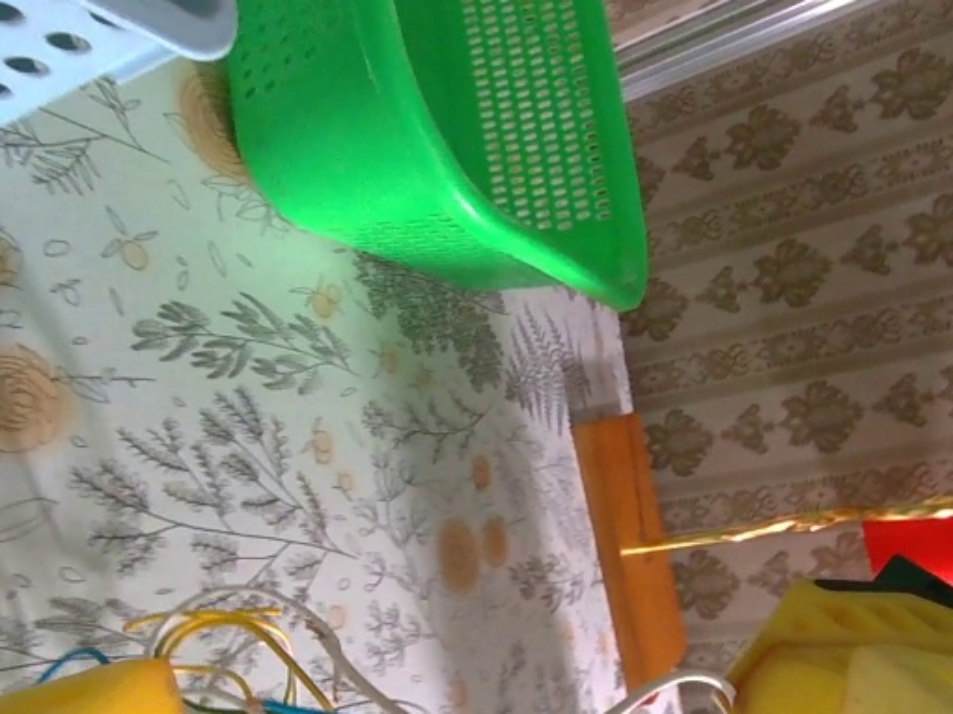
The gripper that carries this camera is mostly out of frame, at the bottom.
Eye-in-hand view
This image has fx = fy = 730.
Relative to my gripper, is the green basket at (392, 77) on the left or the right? Hmm, left.
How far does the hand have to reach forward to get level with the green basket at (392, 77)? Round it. 16 centimetres from the fingertips.
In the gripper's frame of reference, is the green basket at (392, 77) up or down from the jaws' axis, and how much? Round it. Go 7 centimetres up.
